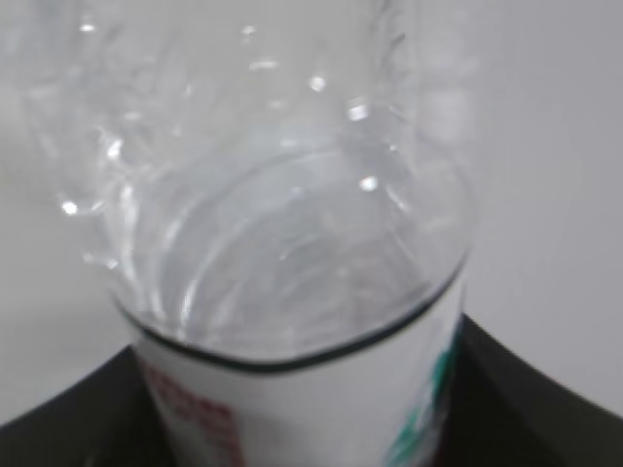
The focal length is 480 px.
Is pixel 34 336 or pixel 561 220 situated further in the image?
pixel 561 220

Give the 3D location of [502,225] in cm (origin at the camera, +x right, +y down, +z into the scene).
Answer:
(12.0, 0.6, 30.4)

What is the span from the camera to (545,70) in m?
0.30

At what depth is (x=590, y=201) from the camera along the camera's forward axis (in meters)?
0.28

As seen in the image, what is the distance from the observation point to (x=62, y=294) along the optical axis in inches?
8.21

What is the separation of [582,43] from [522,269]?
14.0 cm

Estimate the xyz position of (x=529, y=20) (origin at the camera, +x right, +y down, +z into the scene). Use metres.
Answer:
(0.137, -0.124, 0.306)

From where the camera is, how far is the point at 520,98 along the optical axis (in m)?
0.30

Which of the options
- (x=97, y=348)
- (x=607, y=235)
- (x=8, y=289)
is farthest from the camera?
(x=607, y=235)

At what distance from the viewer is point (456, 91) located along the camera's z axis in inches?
12.60

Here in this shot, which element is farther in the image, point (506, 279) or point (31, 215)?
point (506, 279)

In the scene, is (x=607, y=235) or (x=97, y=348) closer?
(x=97, y=348)

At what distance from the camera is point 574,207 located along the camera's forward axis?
0.28 metres

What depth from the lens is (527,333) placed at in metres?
0.29

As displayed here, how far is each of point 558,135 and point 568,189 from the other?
0.03m

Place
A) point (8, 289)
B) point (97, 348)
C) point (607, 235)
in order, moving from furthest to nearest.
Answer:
point (607, 235)
point (97, 348)
point (8, 289)

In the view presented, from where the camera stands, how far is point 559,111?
292mm

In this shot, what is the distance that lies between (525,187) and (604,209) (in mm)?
44

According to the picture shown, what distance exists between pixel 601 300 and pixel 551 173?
78 mm

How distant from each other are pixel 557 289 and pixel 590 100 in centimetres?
11.3

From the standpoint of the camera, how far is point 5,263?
187mm

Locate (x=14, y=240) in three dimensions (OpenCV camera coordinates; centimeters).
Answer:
(-11.7, 1.0, 18.9)
